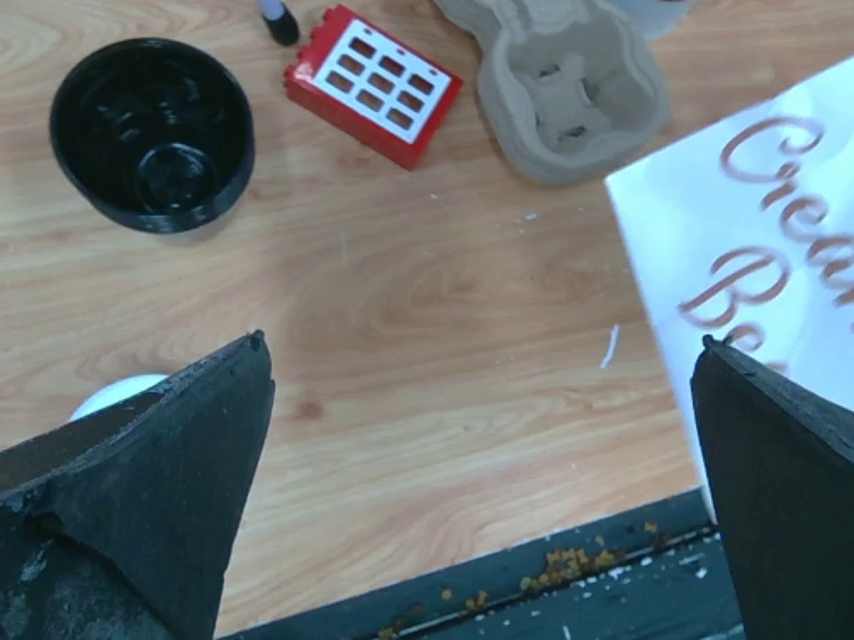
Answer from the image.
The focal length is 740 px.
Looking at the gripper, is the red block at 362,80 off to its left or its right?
Left, no doubt.

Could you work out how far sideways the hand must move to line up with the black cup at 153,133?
Should be 18.9 centimeters to the left.

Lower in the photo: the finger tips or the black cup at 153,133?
The finger tips are lower in the photo.

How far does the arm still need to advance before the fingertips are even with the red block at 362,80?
30.6 centimeters forward.

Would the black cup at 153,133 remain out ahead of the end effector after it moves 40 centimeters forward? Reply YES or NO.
NO

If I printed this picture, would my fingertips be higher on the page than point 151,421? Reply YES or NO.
YES.

